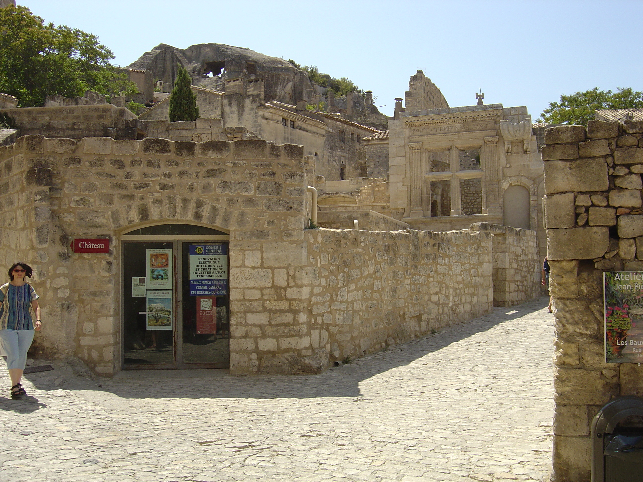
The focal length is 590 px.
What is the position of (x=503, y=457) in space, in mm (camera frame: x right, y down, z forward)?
(1319, 1573, 4281)

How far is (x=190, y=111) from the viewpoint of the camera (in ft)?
85.4

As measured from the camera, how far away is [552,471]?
3920 millimetres

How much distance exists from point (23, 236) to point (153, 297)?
5.50 feet

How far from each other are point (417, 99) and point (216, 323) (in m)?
22.6

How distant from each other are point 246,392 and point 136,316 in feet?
6.63

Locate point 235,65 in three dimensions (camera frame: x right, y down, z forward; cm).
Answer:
(-733, -1496, 5028)

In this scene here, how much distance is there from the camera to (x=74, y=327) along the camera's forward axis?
7.03 metres

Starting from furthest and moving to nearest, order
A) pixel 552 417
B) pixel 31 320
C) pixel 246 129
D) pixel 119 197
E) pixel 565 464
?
pixel 246 129
pixel 119 197
pixel 31 320
pixel 552 417
pixel 565 464

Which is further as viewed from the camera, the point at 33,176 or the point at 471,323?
the point at 471,323

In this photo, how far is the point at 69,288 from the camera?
7.03 metres

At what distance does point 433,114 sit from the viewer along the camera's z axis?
21.3m

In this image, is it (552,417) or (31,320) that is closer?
(552,417)

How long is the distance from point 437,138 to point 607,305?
18.3 metres

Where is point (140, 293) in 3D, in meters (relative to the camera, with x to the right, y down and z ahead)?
(-2.31, 0.67, 7.52)

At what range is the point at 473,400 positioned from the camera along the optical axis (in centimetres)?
599

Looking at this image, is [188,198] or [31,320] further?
[188,198]

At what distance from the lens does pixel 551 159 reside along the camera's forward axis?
406cm

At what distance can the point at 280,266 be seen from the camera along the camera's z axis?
7219 mm

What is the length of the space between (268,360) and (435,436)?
9.54 feet

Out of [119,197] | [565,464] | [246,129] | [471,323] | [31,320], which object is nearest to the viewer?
[565,464]

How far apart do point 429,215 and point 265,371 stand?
15151 millimetres

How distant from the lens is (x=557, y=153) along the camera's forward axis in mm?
4031
